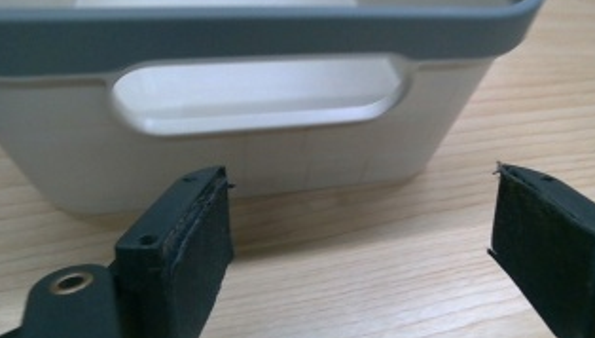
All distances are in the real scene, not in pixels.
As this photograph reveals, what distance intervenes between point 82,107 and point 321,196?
101mm

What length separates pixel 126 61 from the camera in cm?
10.2

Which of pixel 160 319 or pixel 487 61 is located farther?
pixel 487 61

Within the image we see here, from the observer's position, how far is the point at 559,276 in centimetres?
7.6

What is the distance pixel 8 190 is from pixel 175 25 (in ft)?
0.396

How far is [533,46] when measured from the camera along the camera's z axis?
0.933ft

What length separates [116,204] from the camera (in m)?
0.160

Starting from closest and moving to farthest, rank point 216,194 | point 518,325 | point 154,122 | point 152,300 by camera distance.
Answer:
point 152,300 → point 216,194 → point 154,122 → point 518,325

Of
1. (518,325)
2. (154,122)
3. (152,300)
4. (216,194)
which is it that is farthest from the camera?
(518,325)

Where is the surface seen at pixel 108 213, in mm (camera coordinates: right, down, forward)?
(-74, 17, 165)

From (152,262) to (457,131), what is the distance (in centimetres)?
19.0

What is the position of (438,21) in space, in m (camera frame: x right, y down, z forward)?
(0.039, -0.040, 0.110)

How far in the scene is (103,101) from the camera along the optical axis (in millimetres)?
114

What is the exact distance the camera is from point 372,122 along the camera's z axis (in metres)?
0.142

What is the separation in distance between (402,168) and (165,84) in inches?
5.05

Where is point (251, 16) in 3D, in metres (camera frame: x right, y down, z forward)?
(-0.011, -0.037, 0.099)

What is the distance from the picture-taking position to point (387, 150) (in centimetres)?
16.4

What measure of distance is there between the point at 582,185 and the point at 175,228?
0.212 m

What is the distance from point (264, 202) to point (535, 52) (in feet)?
0.755

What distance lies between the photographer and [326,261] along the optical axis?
0.531ft

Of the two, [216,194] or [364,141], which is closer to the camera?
[216,194]

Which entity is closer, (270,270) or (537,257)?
(537,257)

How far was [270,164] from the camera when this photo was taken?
15.6 cm
